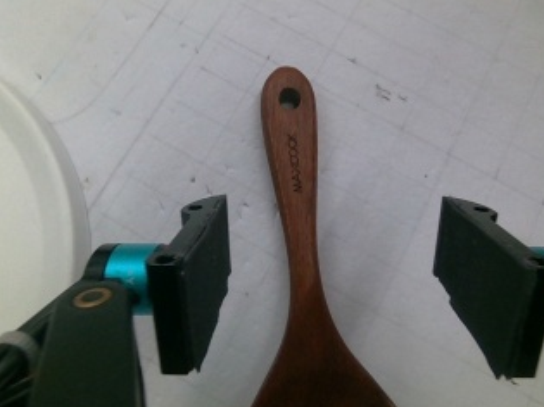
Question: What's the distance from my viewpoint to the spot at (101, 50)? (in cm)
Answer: 17.6 cm.

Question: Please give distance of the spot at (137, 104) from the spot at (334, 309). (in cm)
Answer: 12.3 cm.

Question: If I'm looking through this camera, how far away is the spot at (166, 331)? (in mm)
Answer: 68 mm.

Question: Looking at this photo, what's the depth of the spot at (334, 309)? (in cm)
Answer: 15.2 cm.

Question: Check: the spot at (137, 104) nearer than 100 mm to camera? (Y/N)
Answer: N.

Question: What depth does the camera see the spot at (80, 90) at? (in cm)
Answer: 17.2 cm.

